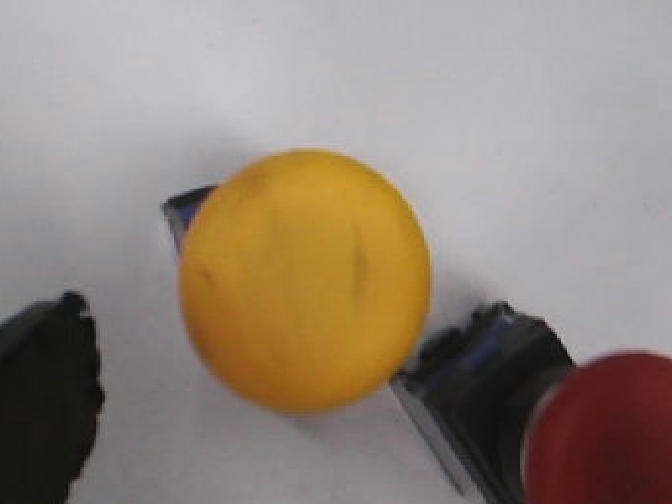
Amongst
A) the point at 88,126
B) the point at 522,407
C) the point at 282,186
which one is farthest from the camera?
the point at 88,126

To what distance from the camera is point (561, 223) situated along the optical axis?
23.7 cm

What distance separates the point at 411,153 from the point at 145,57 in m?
0.065

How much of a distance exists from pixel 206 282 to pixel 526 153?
0.116 metres

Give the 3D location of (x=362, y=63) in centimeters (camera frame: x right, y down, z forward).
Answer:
(0.6, -4.5, 22.5)

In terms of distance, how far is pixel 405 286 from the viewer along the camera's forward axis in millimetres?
150

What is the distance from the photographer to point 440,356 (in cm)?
21.3

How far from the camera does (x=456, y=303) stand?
0.231m

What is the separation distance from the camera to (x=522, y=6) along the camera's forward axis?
0.771ft

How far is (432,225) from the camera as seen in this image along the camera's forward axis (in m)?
0.229

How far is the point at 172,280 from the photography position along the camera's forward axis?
0.708ft

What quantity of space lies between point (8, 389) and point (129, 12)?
13.2 centimetres

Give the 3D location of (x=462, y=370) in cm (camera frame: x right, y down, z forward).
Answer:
(2.6, 2.4, 20.0)

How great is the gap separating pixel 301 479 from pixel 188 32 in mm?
103

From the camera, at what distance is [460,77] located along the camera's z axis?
9.10 inches

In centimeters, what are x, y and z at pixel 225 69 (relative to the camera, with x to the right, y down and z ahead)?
(-2.5, -4.1, 21.8)

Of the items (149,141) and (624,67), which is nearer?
(149,141)

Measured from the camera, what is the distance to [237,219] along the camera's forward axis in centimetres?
14.5

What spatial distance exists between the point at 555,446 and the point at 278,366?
0.154 ft

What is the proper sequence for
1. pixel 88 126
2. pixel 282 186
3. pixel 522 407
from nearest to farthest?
pixel 282 186
pixel 522 407
pixel 88 126

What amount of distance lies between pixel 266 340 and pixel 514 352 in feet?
0.219

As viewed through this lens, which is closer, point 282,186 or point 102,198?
point 282,186
